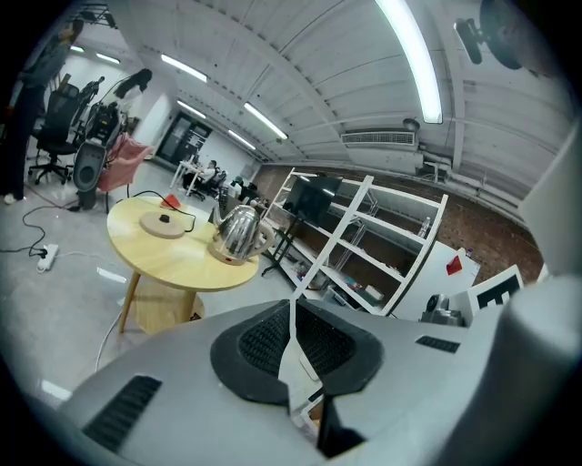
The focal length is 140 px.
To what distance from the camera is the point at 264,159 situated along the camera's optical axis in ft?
18.238

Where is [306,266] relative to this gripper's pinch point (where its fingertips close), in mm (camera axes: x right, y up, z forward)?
(250, -587, 2372)

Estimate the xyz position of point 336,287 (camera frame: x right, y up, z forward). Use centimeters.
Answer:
(54.9, -68.1, 157.0)

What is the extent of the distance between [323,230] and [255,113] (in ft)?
9.405

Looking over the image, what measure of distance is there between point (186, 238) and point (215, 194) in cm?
519.4

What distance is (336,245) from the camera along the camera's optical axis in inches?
93.41

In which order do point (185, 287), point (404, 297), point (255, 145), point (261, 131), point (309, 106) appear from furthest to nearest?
point (255, 145) → point (261, 131) → point (309, 106) → point (404, 297) → point (185, 287)

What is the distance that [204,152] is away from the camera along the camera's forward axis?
438.7 centimetres

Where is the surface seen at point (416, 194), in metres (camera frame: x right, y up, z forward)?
(1.964, 0.587, 1.683)

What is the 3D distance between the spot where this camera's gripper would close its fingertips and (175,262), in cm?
35.0

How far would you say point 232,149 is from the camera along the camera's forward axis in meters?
4.892

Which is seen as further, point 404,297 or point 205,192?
point 205,192

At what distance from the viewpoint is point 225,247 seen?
417mm

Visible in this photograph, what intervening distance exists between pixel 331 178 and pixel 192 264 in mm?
1837

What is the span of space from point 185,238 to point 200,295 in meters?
0.921

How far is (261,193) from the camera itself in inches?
216.19

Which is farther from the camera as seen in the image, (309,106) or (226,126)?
(226,126)

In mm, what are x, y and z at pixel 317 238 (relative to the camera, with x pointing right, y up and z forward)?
(526, -149, 2762)

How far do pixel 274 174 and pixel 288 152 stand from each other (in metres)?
1.101

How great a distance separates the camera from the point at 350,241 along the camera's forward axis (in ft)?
7.287

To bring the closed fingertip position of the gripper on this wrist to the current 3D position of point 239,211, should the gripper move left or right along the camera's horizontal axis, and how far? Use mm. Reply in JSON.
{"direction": "left", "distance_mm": 184}

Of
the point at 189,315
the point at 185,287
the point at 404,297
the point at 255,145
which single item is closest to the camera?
the point at 185,287

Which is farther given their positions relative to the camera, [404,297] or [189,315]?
[404,297]

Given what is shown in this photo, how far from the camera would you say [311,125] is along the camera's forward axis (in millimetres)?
2586

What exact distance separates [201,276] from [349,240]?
2281 millimetres

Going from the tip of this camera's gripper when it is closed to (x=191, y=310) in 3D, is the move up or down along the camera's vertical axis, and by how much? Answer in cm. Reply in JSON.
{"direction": "down", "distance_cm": 25.1}

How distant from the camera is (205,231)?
20.70 inches
